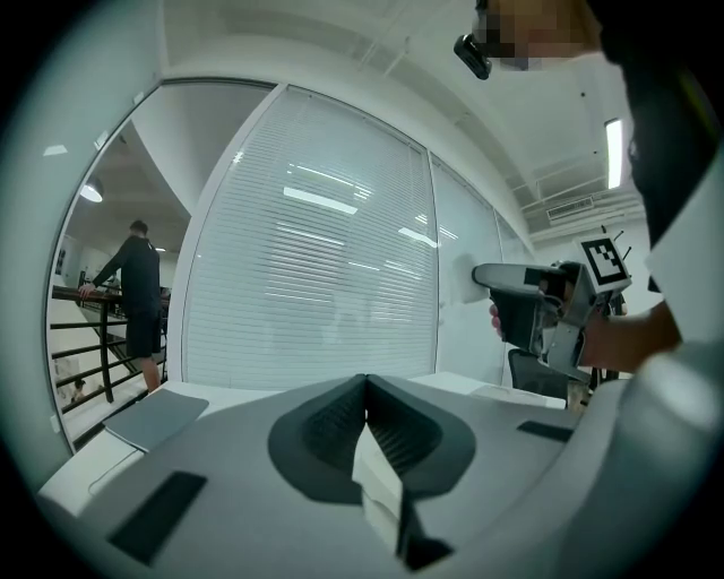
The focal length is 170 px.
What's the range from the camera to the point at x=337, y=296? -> 64 centimetres
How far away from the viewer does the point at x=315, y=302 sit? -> 60 centimetres
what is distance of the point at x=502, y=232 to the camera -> 155 centimetres
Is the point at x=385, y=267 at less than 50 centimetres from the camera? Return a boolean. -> false
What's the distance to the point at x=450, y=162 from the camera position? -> 119 centimetres
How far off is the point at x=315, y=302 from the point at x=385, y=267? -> 34 centimetres
